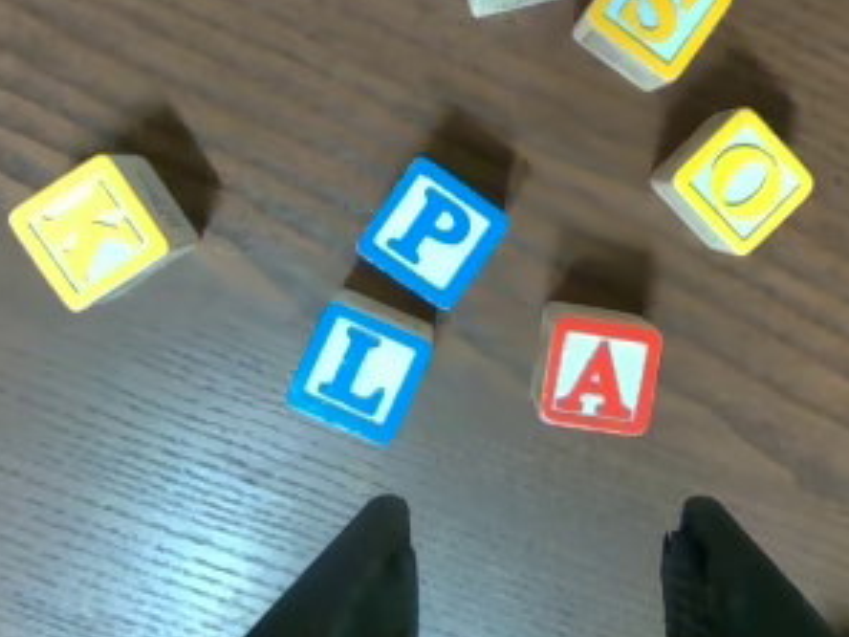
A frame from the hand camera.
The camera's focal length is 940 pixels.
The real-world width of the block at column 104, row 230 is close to 3.6 centimeters.
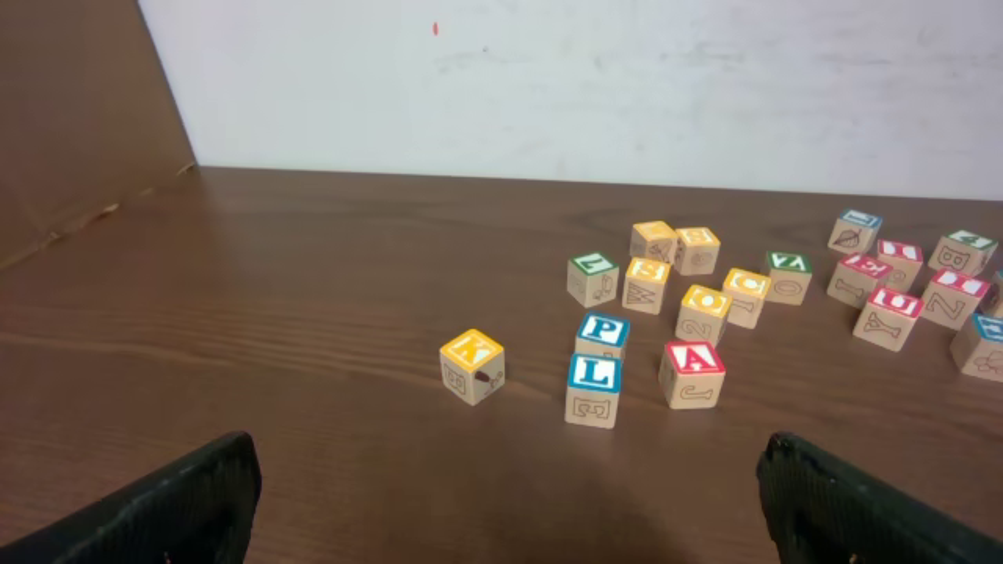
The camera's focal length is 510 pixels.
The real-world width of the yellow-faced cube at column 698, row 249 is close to 3.4 centimeters.
